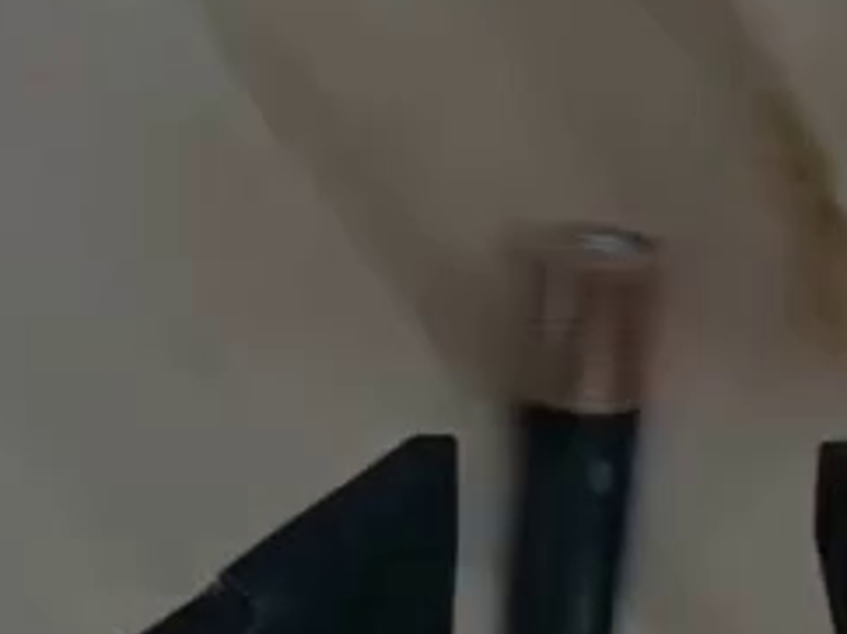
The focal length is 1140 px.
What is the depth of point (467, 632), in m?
0.141
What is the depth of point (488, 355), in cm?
12.8
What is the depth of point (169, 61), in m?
0.119
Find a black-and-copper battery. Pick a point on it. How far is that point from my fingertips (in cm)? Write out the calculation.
Where the fingertips would meet: pixel (646, 475), depth: about 10.9 cm
Black-and-copper battery: pixel (593, 295), depth: about 12.2 cm
Ahead = object depth - fingertip depth = 12.2 - 10.9 = 1.3 cm
Right of the fingertips: about -0.4 cm
Down from the fingertips: about -1.7 cm
Total distance = sqrt(ahead^2 + right^2 + down^2) = sqrt(1.3^2 + (-0.4)^2 + (-1.7)^2) = 2.2 cm
